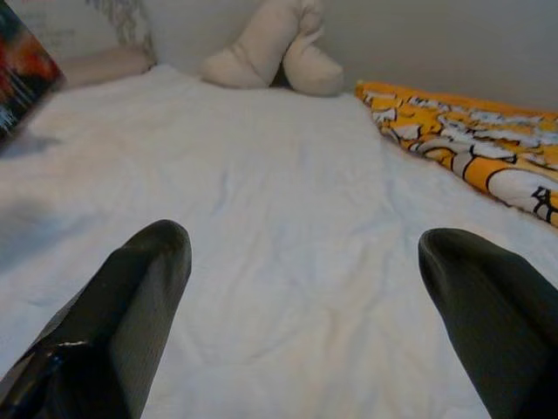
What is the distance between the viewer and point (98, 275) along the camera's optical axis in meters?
0.070

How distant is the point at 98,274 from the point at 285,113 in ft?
2.868

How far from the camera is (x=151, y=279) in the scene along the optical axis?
7.3cm

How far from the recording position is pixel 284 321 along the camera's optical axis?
0.996ft

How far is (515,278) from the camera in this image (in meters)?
0.069

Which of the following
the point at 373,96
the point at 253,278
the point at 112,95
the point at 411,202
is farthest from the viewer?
the point at 373,96

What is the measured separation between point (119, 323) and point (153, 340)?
0.017 m

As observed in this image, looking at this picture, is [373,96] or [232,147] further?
[373,96]

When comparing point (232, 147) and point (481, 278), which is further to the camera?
point (232, 147)

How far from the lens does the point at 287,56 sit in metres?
1.142

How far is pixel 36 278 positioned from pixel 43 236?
0.212ft

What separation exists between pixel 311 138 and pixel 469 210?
0.350 meters

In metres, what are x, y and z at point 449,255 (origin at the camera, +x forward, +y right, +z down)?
(0.086, 0.042, 0.012)

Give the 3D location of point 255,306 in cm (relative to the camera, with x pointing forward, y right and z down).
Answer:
(31.5, -2.0, 8.8)

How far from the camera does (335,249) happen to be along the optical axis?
39.7 centimetres

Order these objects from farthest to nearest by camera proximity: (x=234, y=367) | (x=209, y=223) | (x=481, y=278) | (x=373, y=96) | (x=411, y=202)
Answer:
(x=373, y=96)
(x=411, y=202)
(x=209, y=223)
(x=234, y=367)
(x=481, y=278)

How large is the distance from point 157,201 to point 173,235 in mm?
386

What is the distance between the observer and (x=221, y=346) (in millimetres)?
282

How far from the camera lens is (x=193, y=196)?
18.78 inches

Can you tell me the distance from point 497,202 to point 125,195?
0.538 metres

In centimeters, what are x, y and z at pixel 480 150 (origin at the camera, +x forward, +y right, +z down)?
(61.3, 35.3, -9.9)

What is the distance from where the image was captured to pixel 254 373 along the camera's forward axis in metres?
0.268
